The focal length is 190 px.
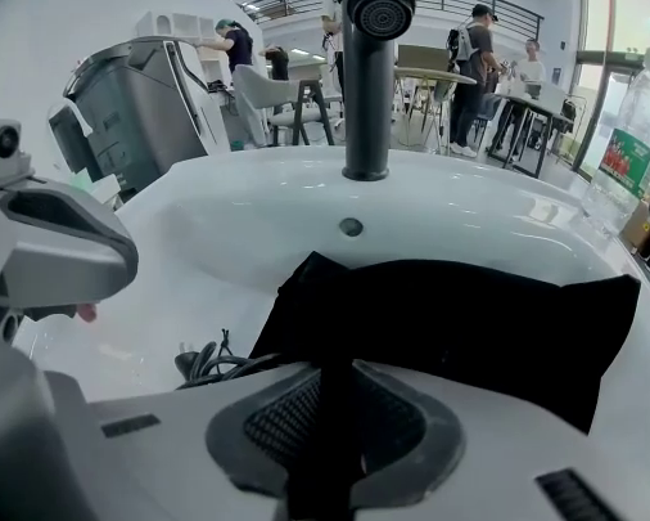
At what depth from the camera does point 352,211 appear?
0.154 meters

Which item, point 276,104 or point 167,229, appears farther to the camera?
point 276,104

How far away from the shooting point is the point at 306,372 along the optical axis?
8.8 centimetres

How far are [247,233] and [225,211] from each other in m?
0.034

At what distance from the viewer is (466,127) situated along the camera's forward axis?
155.0 centimetres

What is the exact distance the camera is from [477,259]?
13.3 centimetres

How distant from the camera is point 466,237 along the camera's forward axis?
13.1cm

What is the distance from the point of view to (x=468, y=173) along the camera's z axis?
16.6 centimetres

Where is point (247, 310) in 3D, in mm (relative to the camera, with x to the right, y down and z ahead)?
(-87, 56, 206)

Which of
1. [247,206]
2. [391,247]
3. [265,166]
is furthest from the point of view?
[265,166]

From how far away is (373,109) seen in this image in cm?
12.5

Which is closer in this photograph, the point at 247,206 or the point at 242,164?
the point at 247,206

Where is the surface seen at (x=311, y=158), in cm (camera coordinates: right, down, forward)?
(-1.7, -11.7, 20.9)

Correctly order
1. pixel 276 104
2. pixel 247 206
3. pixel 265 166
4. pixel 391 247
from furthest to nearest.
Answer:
pixel 276 104 → pixel 265 166 → pixel 247 206 → pixel 391 247

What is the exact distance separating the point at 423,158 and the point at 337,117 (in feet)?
10.050

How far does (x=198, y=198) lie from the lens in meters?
0.199

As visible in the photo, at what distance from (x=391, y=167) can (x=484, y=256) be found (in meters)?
0.122

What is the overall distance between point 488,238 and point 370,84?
0.151 metres

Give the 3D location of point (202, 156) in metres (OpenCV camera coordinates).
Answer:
(-0.672, -0.562, 0.896)

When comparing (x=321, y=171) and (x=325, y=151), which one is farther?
(x=325, y=151)

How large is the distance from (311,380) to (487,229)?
6.48 inches

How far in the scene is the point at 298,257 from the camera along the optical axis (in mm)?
192

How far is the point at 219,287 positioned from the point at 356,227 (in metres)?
0.178
